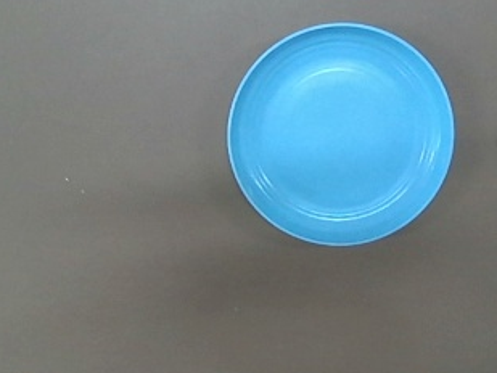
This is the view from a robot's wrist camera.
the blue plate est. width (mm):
195
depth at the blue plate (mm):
561
